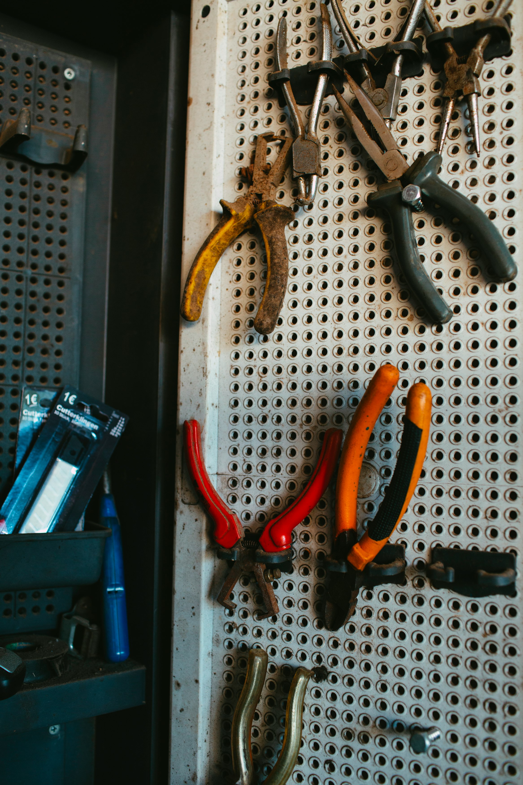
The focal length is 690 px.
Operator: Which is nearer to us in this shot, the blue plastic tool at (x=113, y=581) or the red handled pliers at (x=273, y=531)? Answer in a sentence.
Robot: Out of the blue plastic tool at (x=113, y=581) and the red handled pliers at (x=273, y=531), closest to the camera is the red handled pliers.
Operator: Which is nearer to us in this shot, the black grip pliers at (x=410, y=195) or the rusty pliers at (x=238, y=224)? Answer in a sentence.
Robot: Out of the black grip pliers at (x=410, y=195) and the rusty pliers at (x=238, y=224), closest to the camera is the black grip pliers.
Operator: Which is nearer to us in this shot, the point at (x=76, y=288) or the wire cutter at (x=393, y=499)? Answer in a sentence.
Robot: Out of the point at (x=76, y=288) and the wire cutter at (x=393, y=499), closest to the camera is the wire cutter at (x=393, y=499).
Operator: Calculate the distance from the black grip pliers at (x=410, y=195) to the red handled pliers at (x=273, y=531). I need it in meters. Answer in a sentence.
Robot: The black grip pliers at (x=410, y=195) and the red handled pliers at (x=273, y=531) are 0.263 meters apart.
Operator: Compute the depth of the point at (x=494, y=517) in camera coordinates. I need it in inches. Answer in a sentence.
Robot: The distance from the camera to the point at (x=494, y=517) is 18.9 inches.
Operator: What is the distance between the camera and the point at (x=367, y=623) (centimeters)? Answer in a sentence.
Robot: Measured from the camera, the point at (x=367, y=623) is 51.3 centimeters away.
